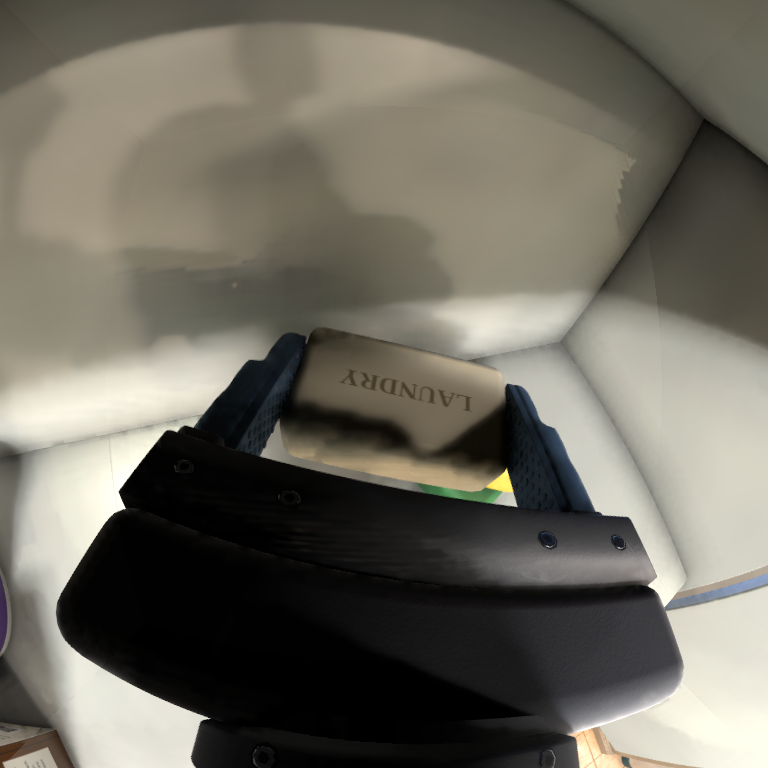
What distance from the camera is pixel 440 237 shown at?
17.1cm

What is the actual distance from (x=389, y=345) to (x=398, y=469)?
0.050 m

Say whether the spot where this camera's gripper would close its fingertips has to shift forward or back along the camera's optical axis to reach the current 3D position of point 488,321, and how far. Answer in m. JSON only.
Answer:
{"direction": "forward", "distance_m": 0.102}

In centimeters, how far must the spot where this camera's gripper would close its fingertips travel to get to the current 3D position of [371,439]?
4.1

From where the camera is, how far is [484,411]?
13.5cm

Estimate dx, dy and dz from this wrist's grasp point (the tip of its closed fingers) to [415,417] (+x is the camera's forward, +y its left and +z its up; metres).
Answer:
(-0.025, -0.003, -0.014)

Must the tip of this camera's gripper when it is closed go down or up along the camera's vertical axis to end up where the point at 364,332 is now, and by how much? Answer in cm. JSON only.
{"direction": "up", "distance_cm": 2.9}

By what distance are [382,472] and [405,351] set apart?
5.0 cm

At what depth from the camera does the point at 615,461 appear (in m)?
0.261

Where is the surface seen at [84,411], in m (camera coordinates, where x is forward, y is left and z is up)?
(0.169, 0.192, -0.018)

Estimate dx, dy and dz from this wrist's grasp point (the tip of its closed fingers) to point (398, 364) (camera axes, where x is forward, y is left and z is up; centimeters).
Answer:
(-1.2, 0.3, 0.6)

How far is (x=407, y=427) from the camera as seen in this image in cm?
12.5

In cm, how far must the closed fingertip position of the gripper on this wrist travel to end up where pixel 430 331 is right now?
9.6

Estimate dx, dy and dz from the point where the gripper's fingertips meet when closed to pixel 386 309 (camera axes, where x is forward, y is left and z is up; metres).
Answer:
(0.052, 0.007, 0.042)

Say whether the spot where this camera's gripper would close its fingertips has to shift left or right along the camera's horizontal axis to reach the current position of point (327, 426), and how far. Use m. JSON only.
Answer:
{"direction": "left", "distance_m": 0.028}

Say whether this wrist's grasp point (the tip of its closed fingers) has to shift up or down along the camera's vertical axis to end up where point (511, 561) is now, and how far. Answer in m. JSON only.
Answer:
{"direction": "down", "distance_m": 0.034}

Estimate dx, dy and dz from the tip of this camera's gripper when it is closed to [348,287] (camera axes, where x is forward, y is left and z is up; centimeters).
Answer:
(2.7, 2.7, 4.8)

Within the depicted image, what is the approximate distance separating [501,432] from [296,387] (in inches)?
3.14

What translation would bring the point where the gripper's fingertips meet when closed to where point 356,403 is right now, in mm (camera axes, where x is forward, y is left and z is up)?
(-26, 19, -9)

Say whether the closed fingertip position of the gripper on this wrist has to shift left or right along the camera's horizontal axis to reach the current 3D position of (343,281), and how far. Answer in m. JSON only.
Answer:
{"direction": "left", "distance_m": 0.030}
